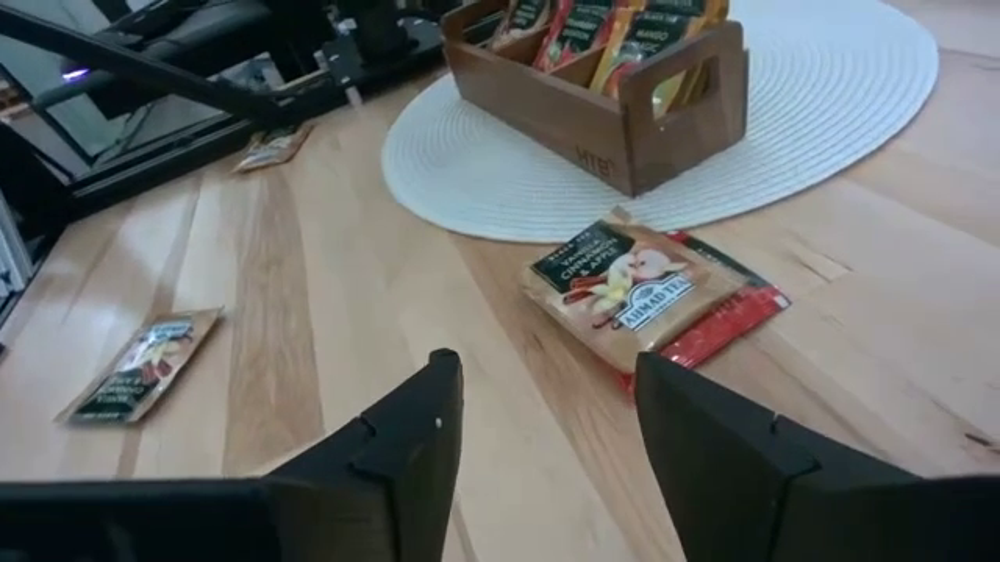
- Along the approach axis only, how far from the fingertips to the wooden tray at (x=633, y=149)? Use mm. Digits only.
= 166
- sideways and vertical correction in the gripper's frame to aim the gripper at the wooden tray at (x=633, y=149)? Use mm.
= right 55 / up 30
